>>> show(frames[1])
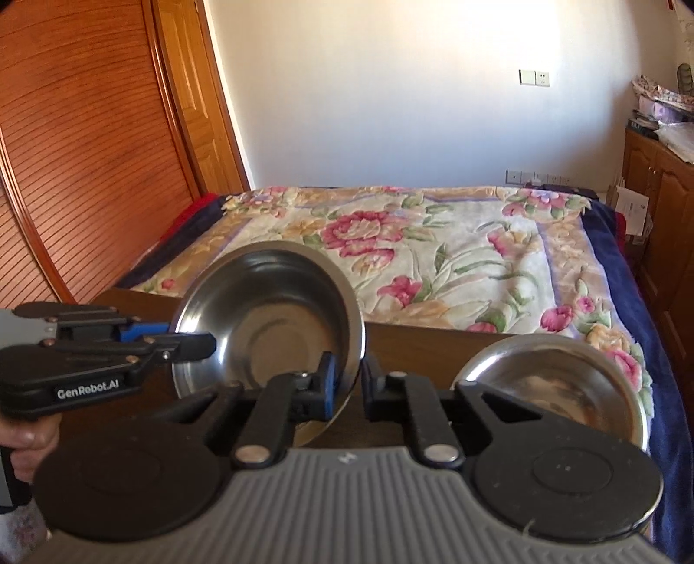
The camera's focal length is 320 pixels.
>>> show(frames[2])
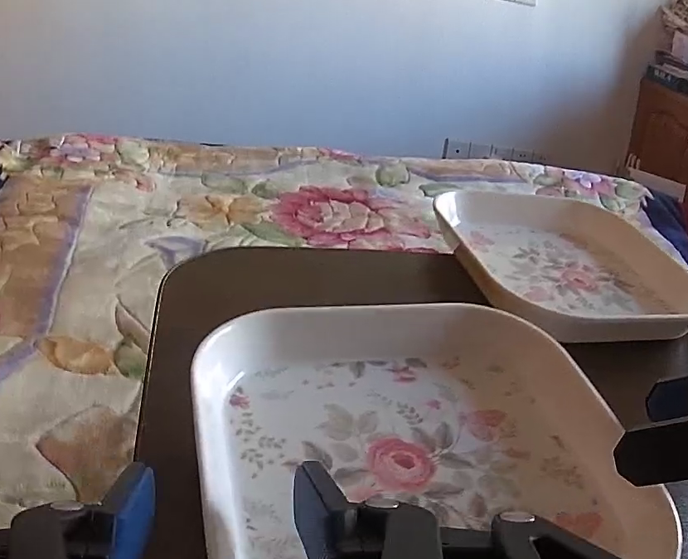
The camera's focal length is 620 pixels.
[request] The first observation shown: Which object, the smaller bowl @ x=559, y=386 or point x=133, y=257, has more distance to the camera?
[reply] Point x=133, y=257
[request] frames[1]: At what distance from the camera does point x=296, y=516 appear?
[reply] About 0.043 m
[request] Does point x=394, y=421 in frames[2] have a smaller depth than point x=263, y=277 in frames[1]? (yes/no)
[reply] No
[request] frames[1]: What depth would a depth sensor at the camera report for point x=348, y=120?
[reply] About 1.747 m
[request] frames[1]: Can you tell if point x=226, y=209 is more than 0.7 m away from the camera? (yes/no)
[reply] Yes
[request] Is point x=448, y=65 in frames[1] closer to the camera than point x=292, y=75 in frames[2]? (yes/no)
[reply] Yes
